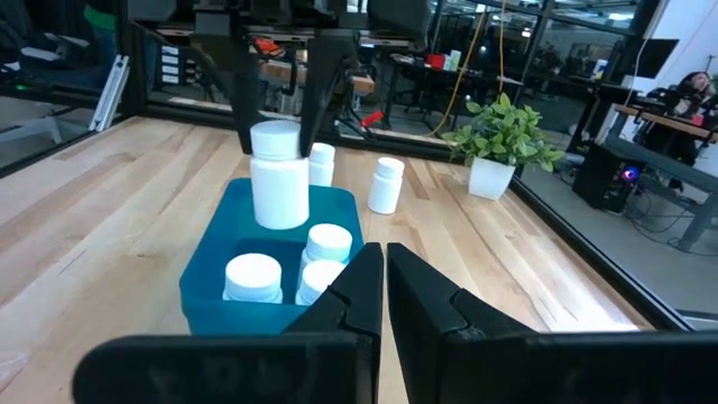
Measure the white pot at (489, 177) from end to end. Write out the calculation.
Physical span ≈ 6.2 cm
Edge pixels: (470, 175), (508, 184)
Apparent span = √((508 - 470)² + (184 - 175)²) = 39 px
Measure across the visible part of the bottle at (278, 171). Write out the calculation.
Physical span ≈ 7.5 cm
Edge pixels: (278, 120), (280, 229)
Apparent span = √((280 - 278)² + (229 - 120)²) = 109 px
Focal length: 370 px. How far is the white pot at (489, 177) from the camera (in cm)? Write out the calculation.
Depth = focal length × physical span / apparent span = 370 × 6.2 / 39 = 58.8 cm
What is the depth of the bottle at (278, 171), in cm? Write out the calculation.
Depth = focal length × physical span / apparent span = 370 × 7.5 / 109 = 25.5 cm
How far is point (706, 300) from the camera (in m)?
2.115
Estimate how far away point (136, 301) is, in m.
0.289
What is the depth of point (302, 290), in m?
0.238
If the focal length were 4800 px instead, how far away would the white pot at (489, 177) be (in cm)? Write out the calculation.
Depth = focal length × physical span / apparent span = 4800 × 6.2 / 39 = 763.1 cm
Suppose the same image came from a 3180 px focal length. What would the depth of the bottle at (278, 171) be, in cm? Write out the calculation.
Depth = focal length × physical span / apparent span = 3180 × 7.5 / 109 = 218.8 cm
